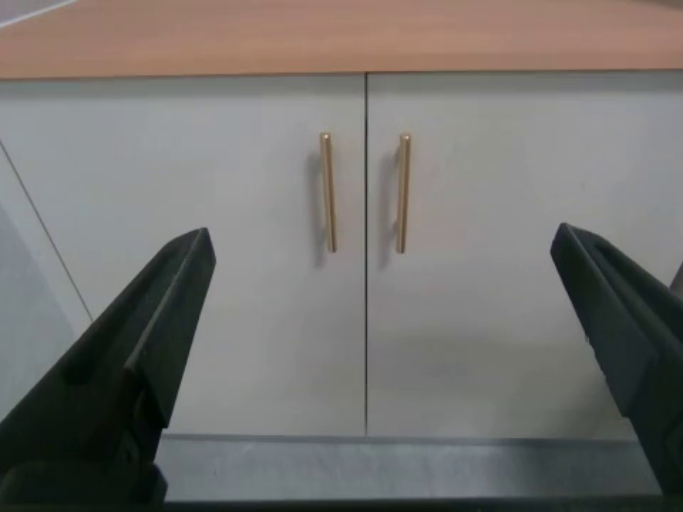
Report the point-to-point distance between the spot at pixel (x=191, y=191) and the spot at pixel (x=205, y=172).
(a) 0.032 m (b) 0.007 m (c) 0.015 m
a
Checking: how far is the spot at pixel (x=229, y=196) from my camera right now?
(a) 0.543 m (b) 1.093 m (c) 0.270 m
a
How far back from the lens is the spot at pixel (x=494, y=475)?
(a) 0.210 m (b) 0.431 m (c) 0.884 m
c
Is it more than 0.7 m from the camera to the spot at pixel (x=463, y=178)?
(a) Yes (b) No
b
